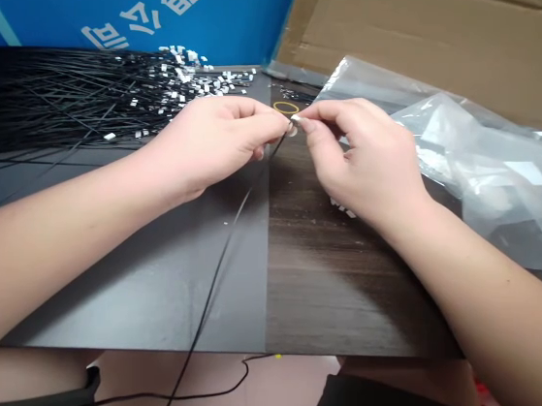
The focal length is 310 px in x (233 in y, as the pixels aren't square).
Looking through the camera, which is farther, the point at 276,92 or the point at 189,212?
the point at 276,92

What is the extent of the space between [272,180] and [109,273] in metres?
0.180

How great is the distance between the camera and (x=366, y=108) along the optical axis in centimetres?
22.2

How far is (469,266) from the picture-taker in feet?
0.737

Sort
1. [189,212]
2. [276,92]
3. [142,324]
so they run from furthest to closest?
1. [276,92]
2. [189,212]
3. [142,324]

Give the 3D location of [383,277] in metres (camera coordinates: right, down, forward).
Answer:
(0.096, 0.083, 0.281)

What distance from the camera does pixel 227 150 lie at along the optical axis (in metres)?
0.192

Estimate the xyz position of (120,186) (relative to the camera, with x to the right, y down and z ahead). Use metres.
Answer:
(-0.087, -0.013, 0.173)

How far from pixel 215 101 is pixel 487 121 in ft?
1.306

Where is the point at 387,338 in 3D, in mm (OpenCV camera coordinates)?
(86, 131, 249)

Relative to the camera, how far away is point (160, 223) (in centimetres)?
27.1

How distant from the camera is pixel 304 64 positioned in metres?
0.413

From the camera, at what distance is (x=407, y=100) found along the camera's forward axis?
0.418 meters

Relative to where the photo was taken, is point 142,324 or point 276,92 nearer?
point 142,324

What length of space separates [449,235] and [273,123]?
6.44 inches

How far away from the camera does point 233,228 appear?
27.8 centimetres

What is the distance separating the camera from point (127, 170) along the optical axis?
0.578ft

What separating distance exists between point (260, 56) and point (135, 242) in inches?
15.12

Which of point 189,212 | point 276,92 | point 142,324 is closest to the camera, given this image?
point 142,324

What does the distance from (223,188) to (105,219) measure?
0.143 meters

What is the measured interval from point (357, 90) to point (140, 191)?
0.355 m

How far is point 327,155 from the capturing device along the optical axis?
23.5cm
